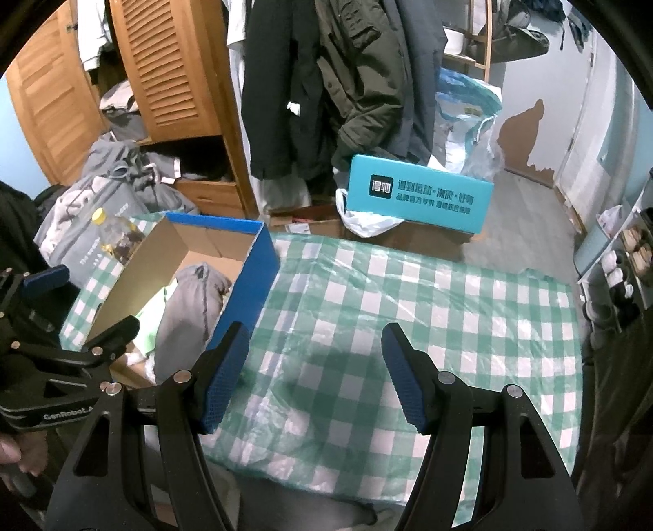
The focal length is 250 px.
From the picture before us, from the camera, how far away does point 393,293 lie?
40.2cm

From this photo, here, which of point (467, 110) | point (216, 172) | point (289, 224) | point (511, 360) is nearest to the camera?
point (511, 360)

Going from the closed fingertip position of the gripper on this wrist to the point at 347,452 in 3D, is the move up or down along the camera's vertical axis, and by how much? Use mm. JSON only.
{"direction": "down", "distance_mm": 208}

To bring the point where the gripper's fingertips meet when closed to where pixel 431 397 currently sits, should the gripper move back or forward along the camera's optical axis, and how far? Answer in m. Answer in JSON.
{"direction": "back", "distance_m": 0.062}

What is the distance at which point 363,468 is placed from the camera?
239 millimetres

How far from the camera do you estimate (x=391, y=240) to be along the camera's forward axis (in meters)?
0.64

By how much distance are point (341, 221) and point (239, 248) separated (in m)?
0.44

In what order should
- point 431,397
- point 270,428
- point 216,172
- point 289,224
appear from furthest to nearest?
1. point 216,172
2. point 289,224
3. point 270,428
4. point 431,397

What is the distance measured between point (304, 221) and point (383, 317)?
0.56 meters

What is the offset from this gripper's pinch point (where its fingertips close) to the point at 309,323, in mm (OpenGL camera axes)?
(-11, -52, -241)

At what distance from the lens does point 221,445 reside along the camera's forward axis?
0.26 meters

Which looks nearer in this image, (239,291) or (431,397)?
(431,397)

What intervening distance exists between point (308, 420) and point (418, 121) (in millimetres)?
596

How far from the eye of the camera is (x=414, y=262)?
0.42 meters

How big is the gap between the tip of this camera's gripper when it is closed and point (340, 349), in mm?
242

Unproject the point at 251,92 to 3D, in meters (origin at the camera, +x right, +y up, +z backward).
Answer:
(-0.160, 0.426, -0.504)

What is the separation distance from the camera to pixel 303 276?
41.8cm

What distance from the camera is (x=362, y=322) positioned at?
1.236 feet

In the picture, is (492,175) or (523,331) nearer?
(523,331)

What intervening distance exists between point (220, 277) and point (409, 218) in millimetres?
431

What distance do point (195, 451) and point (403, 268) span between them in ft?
1.37

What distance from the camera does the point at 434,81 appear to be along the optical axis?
1.186 ft

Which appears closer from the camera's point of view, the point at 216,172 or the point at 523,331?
the point at 523,331

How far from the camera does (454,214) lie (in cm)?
52.3

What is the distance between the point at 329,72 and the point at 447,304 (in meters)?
0.58

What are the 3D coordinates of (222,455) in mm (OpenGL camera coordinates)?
(-127, -260, -252)

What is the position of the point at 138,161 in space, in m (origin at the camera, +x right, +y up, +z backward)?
(-0.743, 0.429, -0.799)
